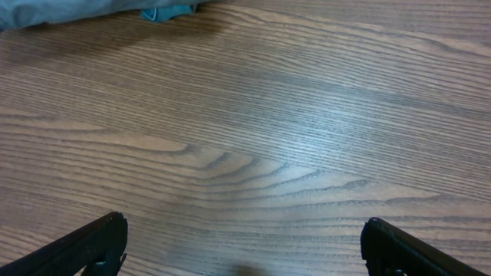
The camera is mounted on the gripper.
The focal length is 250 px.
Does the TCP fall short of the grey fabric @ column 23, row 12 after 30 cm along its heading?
No

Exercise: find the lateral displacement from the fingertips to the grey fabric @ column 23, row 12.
Left: 7.2 in

